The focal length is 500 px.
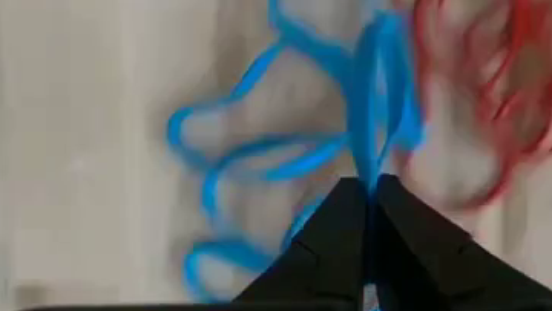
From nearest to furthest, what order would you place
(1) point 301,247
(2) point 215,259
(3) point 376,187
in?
(1) point 301,247, (3) point 376,187, (2) point 215,259

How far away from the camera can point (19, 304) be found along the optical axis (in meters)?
0.199

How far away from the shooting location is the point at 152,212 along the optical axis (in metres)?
0.186

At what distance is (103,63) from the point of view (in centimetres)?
17.9

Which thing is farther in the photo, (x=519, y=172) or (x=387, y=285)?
(x=519, y=172)

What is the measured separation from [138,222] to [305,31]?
0.091 metres

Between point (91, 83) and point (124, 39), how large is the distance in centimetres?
2.0

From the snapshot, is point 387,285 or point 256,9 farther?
point 256,9

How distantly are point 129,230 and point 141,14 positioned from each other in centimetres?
7.7

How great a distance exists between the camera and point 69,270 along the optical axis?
0.194 meters

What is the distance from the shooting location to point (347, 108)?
6.67 inches

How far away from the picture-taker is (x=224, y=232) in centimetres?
18.4

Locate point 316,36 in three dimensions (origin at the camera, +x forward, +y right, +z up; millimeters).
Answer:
(168, 14, 41)

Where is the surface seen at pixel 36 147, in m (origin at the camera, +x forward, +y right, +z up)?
(0.188, -0.085, 0.003)

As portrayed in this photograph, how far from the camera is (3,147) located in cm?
18.9

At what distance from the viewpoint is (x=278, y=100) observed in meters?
0.173

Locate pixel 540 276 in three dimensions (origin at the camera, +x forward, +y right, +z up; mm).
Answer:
(173, 95, -44)

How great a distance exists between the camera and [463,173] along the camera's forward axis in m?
0.170

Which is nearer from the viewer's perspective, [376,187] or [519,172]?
[376,187]

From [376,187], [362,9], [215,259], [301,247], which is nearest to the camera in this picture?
[301,247]

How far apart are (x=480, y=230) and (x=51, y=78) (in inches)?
6.36

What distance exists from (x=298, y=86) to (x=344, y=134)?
0.075 ft

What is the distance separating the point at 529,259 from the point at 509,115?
0.172 feet
